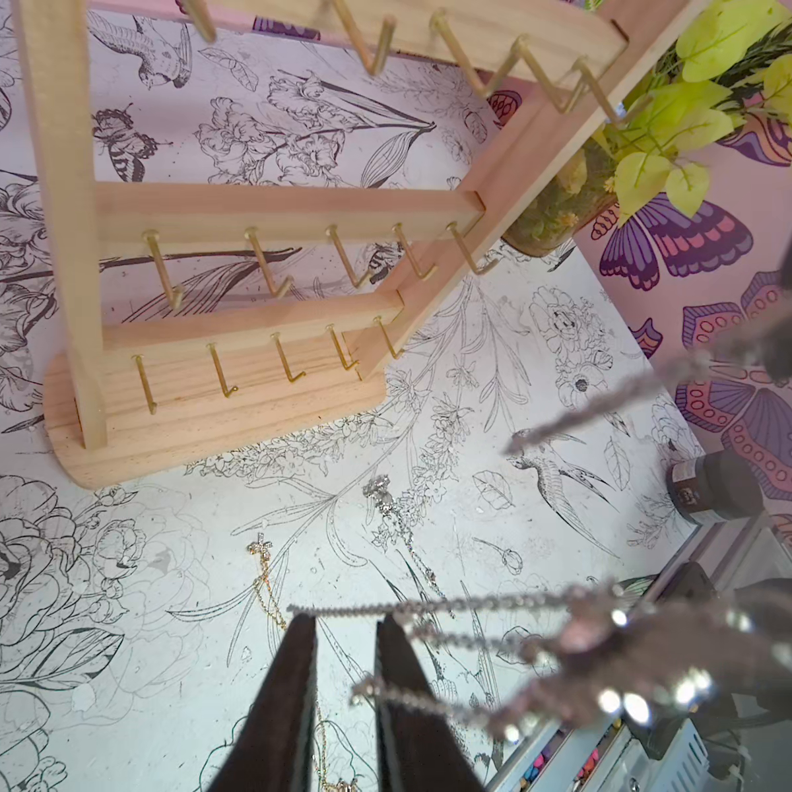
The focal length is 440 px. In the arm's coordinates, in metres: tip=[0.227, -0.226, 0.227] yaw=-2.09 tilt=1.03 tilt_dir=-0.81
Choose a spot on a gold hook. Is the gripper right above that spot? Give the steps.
Gold hook: pixel (373, 61)
Where the gripper would land: (350, 639)
Gap right in the image ≈ -0.015 m (measured in the arm's xy plane; from this camera angle, the point appears right of the landing spot)
Gap up in the image ≈ 0.115 m
Image right, in the arm's axes = (cos(yaw), sin(yaw)) = (cos(-2.09), sin(-2.09)) = (-0.496, -0.868)
Image up, in the arm's axes = (-sin(yaw), cos(yaw)) = (0.868, -0.496)
Move = gap right × image right + gap up × image up = -0.015 × (-0.496, -0.868) + 0.115 × (0.868, -0.496) = (0.107, -0.044) m
New position = tip + move = (0.227, -0.226) + (0.107, -0.044) = (0.334, -0.270) m
Distance to move = √(0.107² + (-0.044)²) = 0.116 m
Lined up (within 0.02 m)? 0.116 ≥ 0.02, so no
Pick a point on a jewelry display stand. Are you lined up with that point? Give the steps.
Jewelry display stand: pixel (201, 353)
Where the gripper would land: (350, 639)
Gap right in the image ≈ -0.030 m
Gap up in the image ≈ 0.136 m
Image right, in the arm's axes = (cos(yaw), sin(yaw)) = (cos(-2.09), sin(-2.09)) = (-0.496, -0.868)
Image up, in the arm's axes = (-sin(yaw), cos(yaw)) = (0.868, -0.496)
Move = gap right × image right + gap up × image up = -0.030 × (-0.496, -0.868) + 0.136 × (0.868, -0.496) = (0.133, -0.041) m
New position = tip + move = (0.227, -0.226) + (0.133, -0.041) = (0.360, -0.267) m
Distance to move = √(0.133² + (-0.041)²) = 0.139 m
Lined up (within 0.02 m)? 0.139 ≥ 0.02, so no
